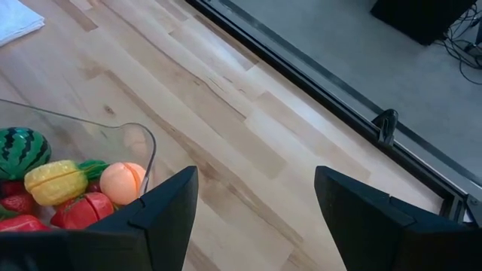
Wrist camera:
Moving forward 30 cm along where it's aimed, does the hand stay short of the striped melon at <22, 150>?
nope
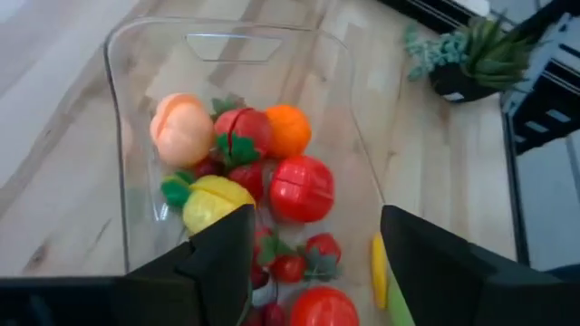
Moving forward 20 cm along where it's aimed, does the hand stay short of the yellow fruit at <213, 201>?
nope
